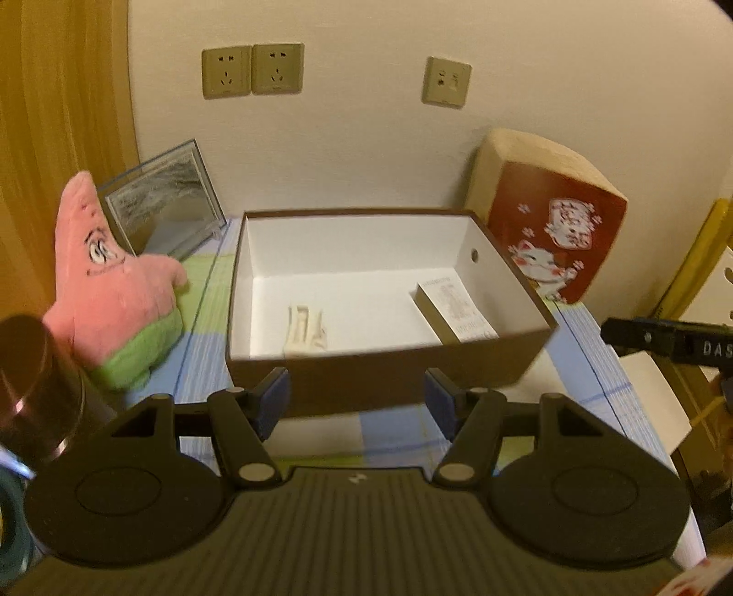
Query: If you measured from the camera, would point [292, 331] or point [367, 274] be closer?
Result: Point [292, 331]
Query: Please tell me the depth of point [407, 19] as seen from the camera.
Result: Approximately 43.1cm
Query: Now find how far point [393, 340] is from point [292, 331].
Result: Approximately 13.3cm
